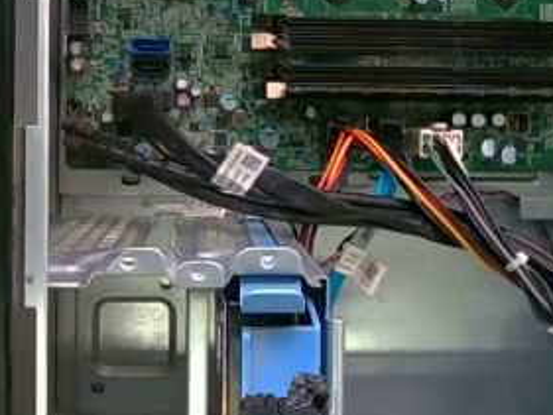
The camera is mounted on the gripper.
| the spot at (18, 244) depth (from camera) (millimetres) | 185 |
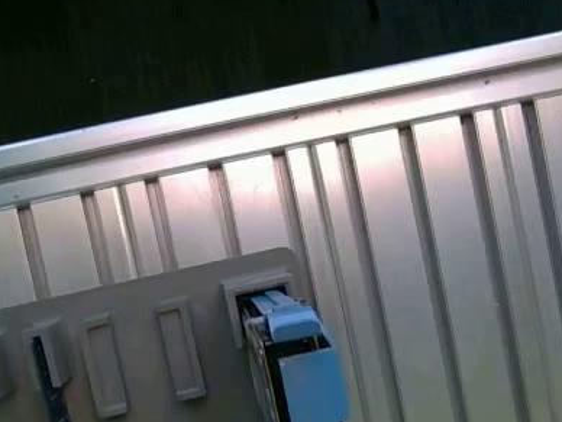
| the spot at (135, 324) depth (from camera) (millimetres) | 331 |
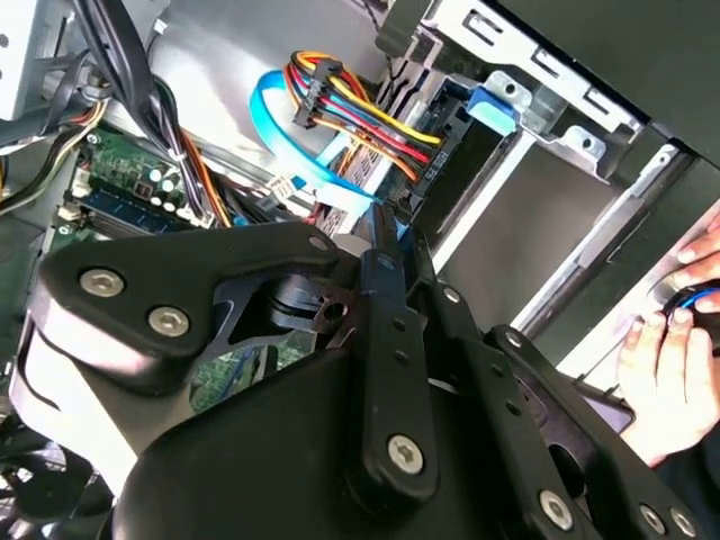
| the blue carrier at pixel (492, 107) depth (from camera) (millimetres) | 146 |
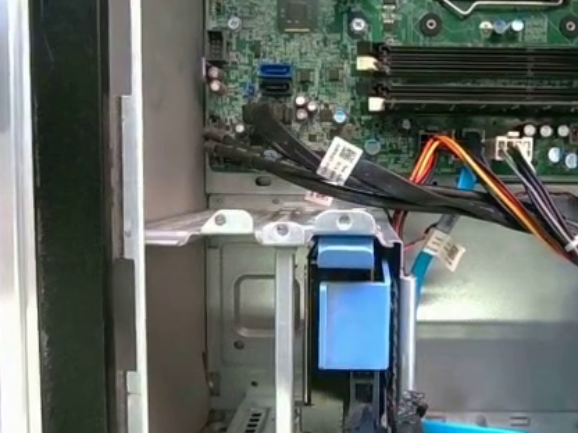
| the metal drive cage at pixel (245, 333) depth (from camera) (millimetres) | 324 |
